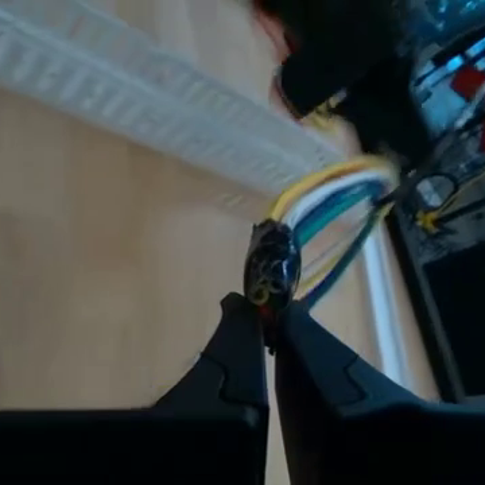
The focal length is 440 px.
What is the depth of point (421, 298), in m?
0.533
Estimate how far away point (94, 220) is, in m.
0.271
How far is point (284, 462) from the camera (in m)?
0.299
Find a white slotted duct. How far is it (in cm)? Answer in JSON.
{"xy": [57, 51], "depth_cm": 24.2}
